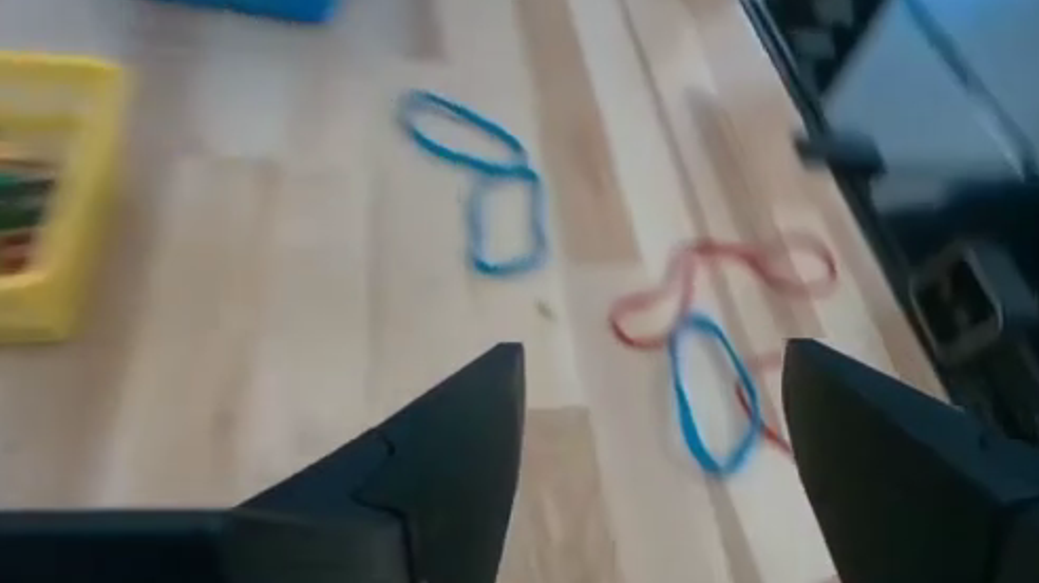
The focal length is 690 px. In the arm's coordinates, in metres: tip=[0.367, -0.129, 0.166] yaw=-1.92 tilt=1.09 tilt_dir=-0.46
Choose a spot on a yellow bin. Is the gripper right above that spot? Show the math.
Yellow bin: at (49, 98)
Where the gripper would land: below the image
Error right in the image ≈ -0.217 m
Error up in the image ≈ 0.175 m
Image right, in the arm's axes = (cos(yaw), sin(yaw)) = (cos(-1.92), sin(-1.92)) = (-0.342, -0.940)
Image up, in the arm's axes = (-sin(yaw), cos(yaw)) = (0.940, -0.342)
Move = error right × image right + error up × image up = -0.217 × (-0.342, -0.940) + 0.175 × (0.940, -0.342) = (0.239, 0.144) m
Goal = tip + move = (0.367, -0.129) + (0.239, 0.144) = (0.606, 0.015) m
Length of the move = √(0.239² + 0.144²) = 0.279 m
Lined up (within 0.02 m)? 0.279 ≥ 0.02, so no
